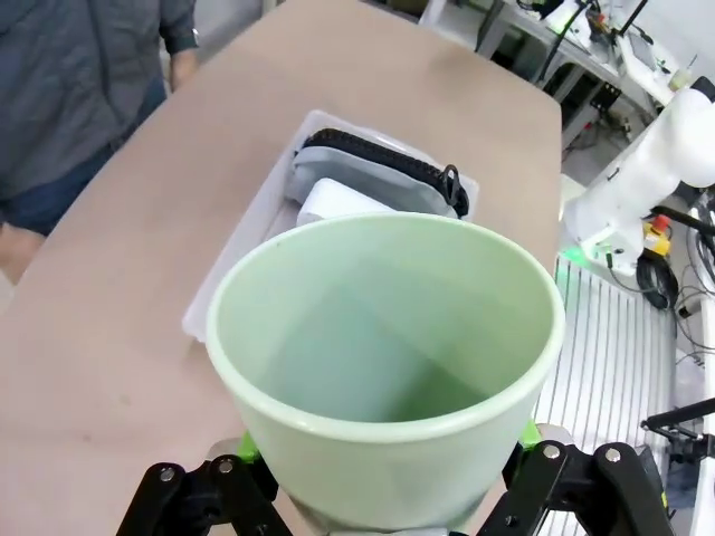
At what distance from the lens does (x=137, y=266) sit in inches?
15.16

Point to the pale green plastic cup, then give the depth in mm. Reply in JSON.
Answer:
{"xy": [384, 369], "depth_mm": 145}

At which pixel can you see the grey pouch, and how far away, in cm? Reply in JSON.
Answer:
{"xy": [375, 178], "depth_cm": 39.2}

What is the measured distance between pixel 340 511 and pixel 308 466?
0.069 feet

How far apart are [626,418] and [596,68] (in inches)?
57.37

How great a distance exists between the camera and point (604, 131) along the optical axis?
243.4 centimetres

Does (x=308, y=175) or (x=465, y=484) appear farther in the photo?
(x=308, y=175)

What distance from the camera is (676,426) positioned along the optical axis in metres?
0.55

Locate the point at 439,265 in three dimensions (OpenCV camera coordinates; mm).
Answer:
(23, -7, 122)

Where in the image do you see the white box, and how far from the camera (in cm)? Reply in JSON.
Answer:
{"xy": [336, 201], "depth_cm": 39.0}

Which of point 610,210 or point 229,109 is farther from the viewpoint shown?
point 610,210

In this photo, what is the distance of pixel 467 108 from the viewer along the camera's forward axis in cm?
63.2

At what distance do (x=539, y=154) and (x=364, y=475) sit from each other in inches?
27.49

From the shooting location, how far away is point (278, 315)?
0.380 ft

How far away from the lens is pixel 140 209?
0.41m

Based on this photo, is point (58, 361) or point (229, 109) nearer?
point (58, 361)

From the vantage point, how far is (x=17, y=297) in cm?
32.8

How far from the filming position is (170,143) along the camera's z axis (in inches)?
17.91

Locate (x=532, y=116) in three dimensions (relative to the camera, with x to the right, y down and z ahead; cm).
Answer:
(32.1, -33.0, 68.5)

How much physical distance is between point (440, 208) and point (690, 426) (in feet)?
2.25

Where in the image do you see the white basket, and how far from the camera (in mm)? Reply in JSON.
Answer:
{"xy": [237, 242], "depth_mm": 350}
